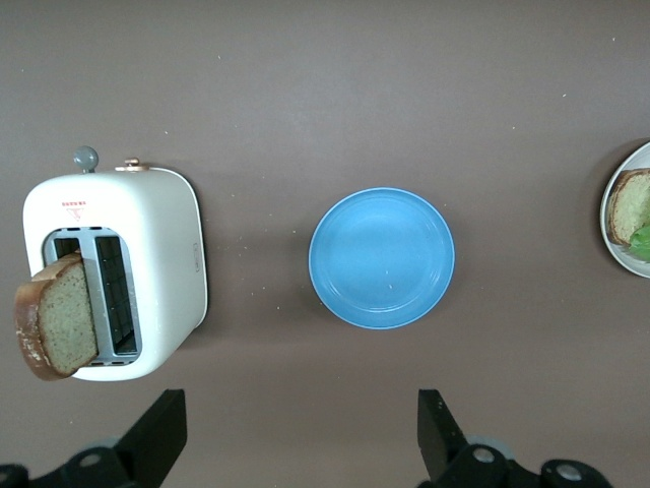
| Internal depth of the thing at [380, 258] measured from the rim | 1.4 cm |
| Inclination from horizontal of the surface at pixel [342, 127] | 0 deg |
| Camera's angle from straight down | 12 deg |
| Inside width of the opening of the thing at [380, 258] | 18.5 cm |
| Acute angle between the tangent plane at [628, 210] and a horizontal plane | 4 deg |
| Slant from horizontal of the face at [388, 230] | 3 deg |
